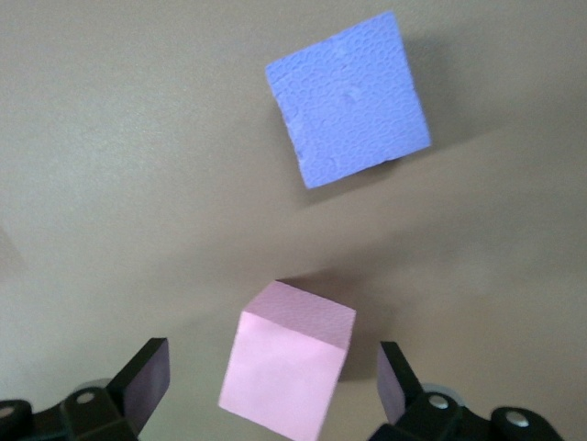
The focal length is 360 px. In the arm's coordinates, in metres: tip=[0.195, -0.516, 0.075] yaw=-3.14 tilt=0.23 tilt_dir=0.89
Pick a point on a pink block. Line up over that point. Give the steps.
Pink block: pixel (290, 367)
Spot straight below the gripper: (283, 331)
Offset right in the image ≈ 0.004 m
Offset up in the image ≈ -0.017 m
Image right, in the arm's axes = (cos(yaw), sin(yaw)) = (cos(-3.14), sin(-3.14)) = (-1.000, -0.002)
Image up, in the arm's axes = (-sin(yaw), cos(yaw)) = (0.002, -1.000)
Move = offset right × image right + offset up × image up = 0.004 × (-1.000, -0.002) + (-0.017) × (0.002, -1.000) = (-0.004, 0.017) m
New position = tip + move = (0.195, -0.516) + (-0.004, 0.017) = (0.191, -0.499) m
Length of the move = √((-0.004)² + 0.017²) = 0.017 m
Already lined up (within 0.02 m)? 0.017 < 0.02, so yes
